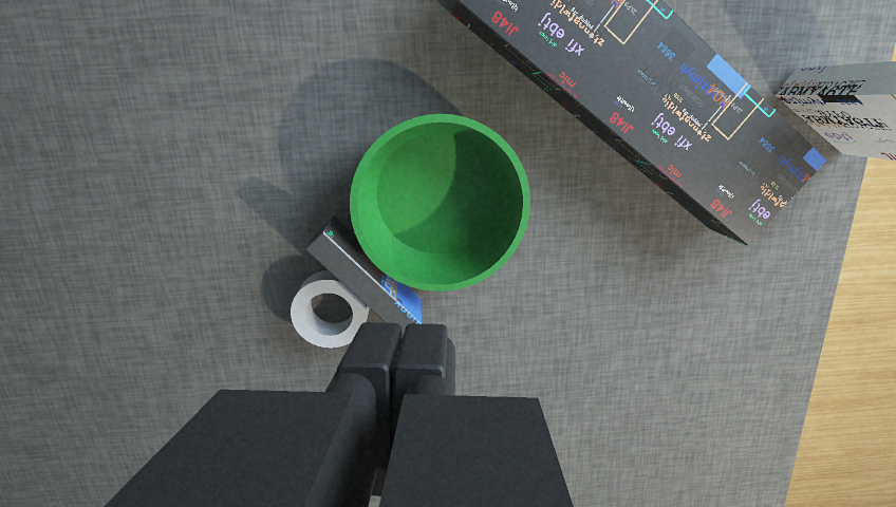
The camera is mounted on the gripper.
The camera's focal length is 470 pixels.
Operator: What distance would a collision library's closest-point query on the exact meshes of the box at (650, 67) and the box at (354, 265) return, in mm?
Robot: 146
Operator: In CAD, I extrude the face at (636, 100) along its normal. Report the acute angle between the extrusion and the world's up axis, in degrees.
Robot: 0
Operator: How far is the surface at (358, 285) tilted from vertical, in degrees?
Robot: 90
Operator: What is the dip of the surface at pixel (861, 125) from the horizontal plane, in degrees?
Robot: 90
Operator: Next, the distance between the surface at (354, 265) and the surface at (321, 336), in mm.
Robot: 69
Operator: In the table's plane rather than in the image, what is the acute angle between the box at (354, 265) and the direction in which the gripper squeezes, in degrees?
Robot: 47
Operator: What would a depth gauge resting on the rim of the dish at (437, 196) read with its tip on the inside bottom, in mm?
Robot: 36
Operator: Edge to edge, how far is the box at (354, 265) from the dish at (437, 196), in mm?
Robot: 7
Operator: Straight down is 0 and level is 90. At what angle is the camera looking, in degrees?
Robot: 19
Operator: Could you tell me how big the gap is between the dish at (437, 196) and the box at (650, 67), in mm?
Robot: 40
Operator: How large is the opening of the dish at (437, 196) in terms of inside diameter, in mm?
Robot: 99
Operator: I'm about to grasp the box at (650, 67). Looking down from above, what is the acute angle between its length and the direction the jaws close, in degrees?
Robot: 36
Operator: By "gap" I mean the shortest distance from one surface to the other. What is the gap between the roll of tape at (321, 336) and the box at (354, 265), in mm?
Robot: 6
